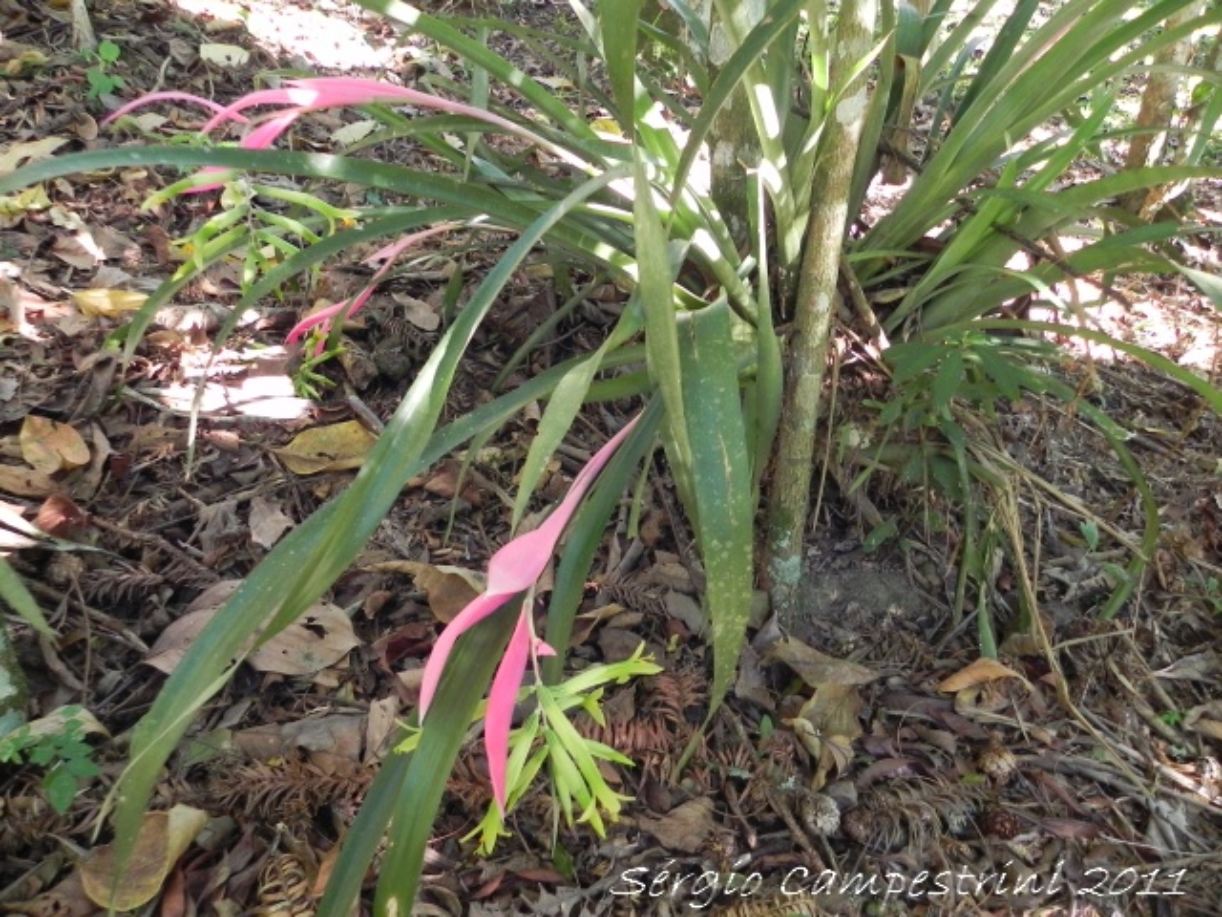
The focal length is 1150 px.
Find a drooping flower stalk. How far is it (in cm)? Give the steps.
Location: (524, 640)
Opposite edges: (493, 793), (634, 419)
Span in the image = sqrt((634 - 493)^2 + (793 - 419)^2) = 400 px
Actual span: about 25.7 cm
Depth = focal length * actual span / span in the image = 1150 * 25.7 / 400 = 73.9 cm
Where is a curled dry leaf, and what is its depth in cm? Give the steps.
Location: (142, 860)
Opposite edges: (92, 900), (205, 812)
Span in the image = sqrt((205 - 92)^2 + (900 - 812)^2) = 143 px
Actual span: about 11.7 cm
Depth = focal length * actual span / span in the image = 1150 * 11.7 / 143 = 94.1 cm
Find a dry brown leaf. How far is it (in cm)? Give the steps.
Location: (275, 652)
Opposite edges: (157, 639), (358, 640)
Span in the image = sqrt((358 - 157)^2 + (640 - 639)^2) = 201 px
Actual span: about 19.9 cm
Depth = focal length * actual span / span in the image = 1150 * 19.9 / 201 = 113.9 cm
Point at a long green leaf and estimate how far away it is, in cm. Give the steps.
Location: (317, 545)
Opposite edges: (117, 831), (610, 172)
Span in the image = sqrt((610 - 117)^2 + (831 - 172)^2) = 823 px
Actual span: about 56.4 cm
Depth = focal length * actual span / span in the image = 1150 * 56.4 / 823 = 78.8 cm
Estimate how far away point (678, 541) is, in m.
1.272
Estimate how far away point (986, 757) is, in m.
1.137
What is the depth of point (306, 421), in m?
1.401
